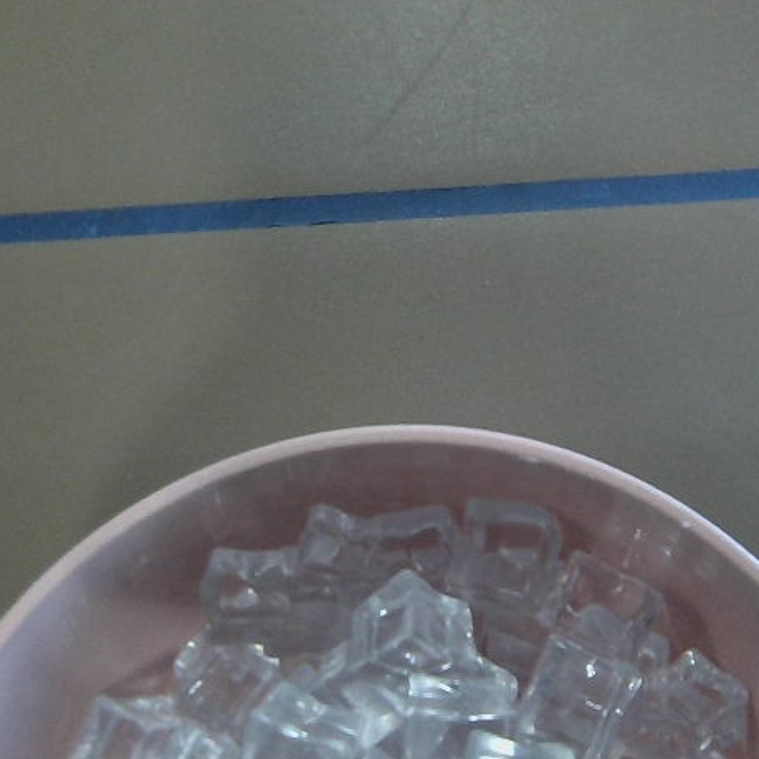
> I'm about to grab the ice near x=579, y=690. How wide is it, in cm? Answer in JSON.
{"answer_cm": 2}
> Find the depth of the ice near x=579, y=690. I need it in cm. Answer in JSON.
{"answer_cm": 18}
